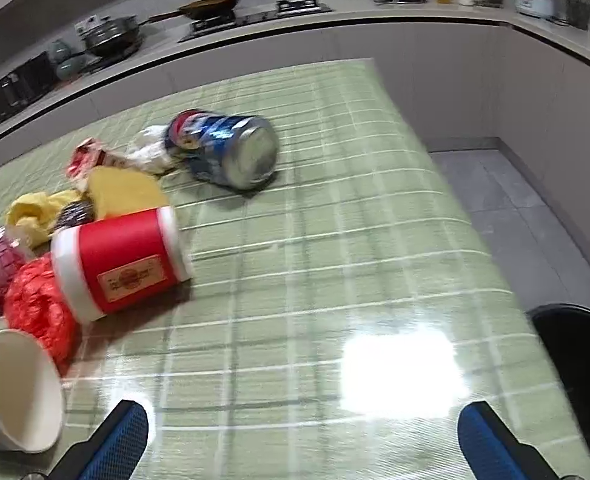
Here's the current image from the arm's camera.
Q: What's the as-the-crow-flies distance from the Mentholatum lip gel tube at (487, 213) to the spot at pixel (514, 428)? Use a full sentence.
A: I can't find the Mentholatum lip gel tube in this picture.
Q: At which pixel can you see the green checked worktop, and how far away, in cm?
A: (359, 303), 21.6 cm
